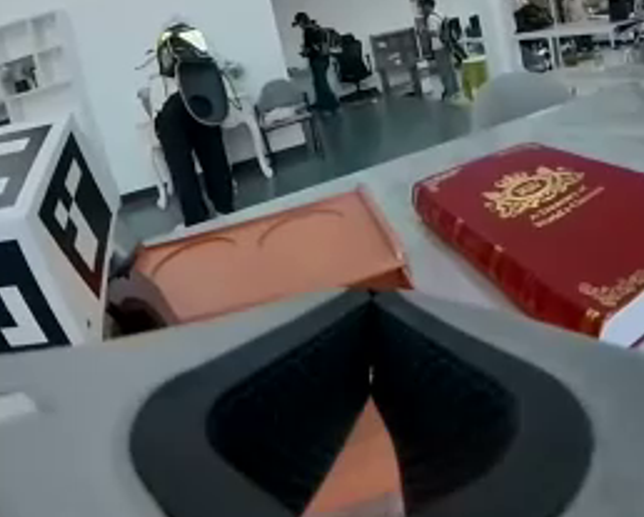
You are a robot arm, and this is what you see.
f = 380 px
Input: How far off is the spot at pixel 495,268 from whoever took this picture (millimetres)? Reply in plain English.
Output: Seen from the camera, the spot at pixel 495,268 lies at a depth of 284 mm.
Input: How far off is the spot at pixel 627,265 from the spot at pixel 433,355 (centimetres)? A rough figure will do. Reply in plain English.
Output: Measured point to point, the spot at pixel 433,355 and the spot at pixel 627,265 are 21 cm apart.
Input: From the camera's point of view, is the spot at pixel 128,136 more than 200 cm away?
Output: Yes
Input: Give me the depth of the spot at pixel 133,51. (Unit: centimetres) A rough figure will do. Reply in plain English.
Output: Looking through the camera, the spot at pixel 133,51 is about 285 cm away.
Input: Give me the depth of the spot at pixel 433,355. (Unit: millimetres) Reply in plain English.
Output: The spot at pixel 433,355 has a depth from the camera of 87 mm.
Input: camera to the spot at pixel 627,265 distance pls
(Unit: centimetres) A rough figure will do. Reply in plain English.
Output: The spot at pixel 627,265 lies at roughly 21 cm from the camera.
